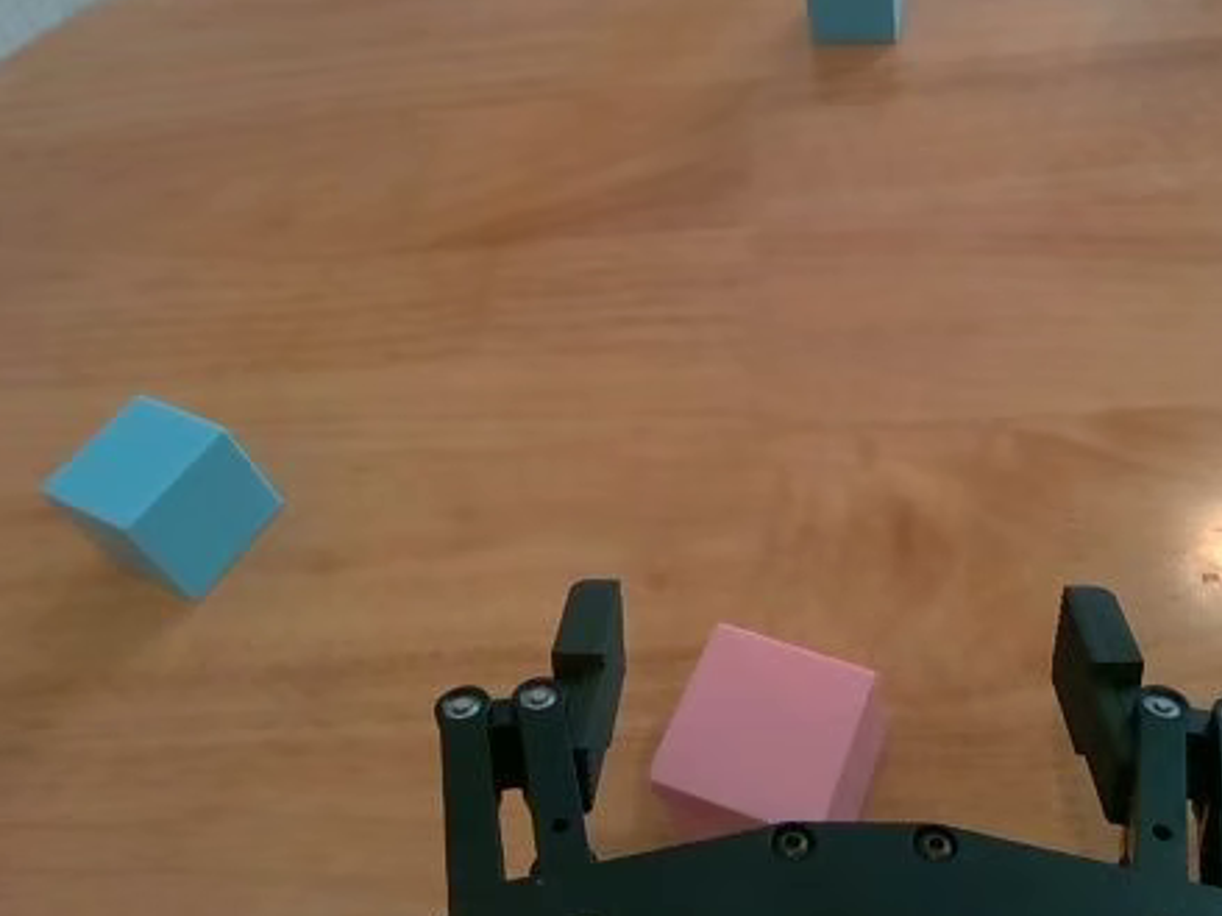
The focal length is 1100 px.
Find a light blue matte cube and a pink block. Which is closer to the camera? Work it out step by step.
Light blue matte cube: pixel (162, 483), depth ≈ 23.5 cm
Pink block: pixel (775, 730), depth ≈ 17.7 cm
Depths: 17.7 < 23.5
Closer to the camera: pink block
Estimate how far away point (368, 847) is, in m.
0.20
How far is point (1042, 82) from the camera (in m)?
0.34
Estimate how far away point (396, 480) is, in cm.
26.6
